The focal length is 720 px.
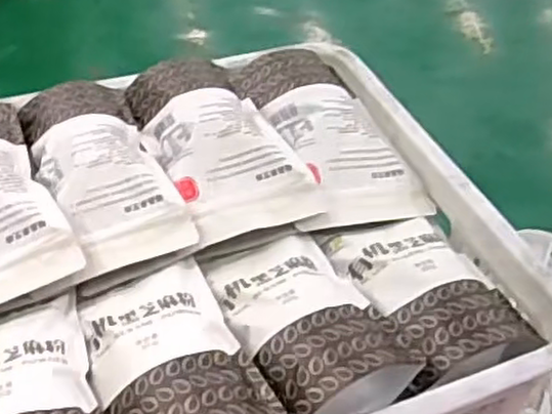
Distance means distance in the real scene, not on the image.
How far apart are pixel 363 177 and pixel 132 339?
268 mm

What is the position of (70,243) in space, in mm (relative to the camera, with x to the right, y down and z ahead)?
(-154, 27, 527)

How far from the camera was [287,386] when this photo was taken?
47.6 cm

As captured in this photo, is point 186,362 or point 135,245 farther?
point 135,245

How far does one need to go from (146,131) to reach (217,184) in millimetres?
95

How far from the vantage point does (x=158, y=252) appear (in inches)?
21.77

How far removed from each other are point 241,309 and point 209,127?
179 mm

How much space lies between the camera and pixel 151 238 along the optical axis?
1.827 ft

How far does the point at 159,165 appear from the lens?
2.007ft

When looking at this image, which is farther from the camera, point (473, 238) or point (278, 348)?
point (473, 238)

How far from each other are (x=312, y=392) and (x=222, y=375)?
59mm

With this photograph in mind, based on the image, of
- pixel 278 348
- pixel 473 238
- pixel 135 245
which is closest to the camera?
pixel 278 348

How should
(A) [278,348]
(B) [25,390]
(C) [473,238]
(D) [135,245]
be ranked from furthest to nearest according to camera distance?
1. (C) [473,238]
2. (D) [135,245]
3. (A) [278,348]
4. (B) [25,390]

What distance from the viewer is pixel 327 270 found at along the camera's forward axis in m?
0.578

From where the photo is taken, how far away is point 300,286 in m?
0.533

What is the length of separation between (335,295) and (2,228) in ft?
0.841

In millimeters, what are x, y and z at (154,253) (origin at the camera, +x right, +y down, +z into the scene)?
(-95, 36, 552)

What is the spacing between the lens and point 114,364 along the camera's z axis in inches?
18.91

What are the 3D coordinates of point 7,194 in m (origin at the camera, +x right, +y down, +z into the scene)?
(-0.210, -0.010, 0.548)

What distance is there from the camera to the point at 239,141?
2.055 ft

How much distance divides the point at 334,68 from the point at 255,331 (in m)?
0.362

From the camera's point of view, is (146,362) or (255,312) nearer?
(146,362)

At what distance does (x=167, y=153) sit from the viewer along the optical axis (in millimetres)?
628
